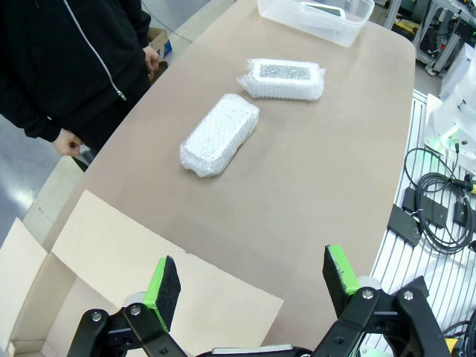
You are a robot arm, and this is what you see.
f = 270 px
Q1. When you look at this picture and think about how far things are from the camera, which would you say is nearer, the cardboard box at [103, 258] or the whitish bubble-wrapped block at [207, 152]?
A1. the cardboard box

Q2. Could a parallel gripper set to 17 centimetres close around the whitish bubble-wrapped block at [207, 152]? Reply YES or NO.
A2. YES

